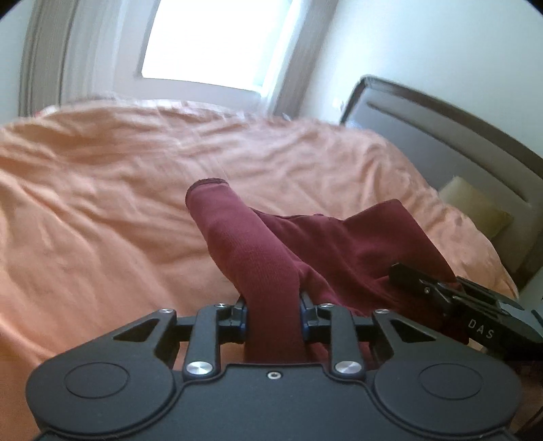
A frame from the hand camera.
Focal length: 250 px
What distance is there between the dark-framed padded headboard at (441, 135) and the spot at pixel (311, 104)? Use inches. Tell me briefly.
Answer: roughly 67.3 inches
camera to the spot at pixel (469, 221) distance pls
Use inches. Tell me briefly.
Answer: Somewhere near 27.5 inches.
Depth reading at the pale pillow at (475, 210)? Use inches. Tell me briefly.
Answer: Approximately 34.4 inches.
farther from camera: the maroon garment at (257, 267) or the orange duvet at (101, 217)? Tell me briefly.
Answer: The orange duvet is more distant.
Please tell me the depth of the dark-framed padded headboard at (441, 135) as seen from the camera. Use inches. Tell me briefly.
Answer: 46.5 inches or so.
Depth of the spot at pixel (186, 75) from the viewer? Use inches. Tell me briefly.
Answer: Looks like 89.1 inches.
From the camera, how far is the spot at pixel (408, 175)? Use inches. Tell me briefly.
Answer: 29.8 inches or so.
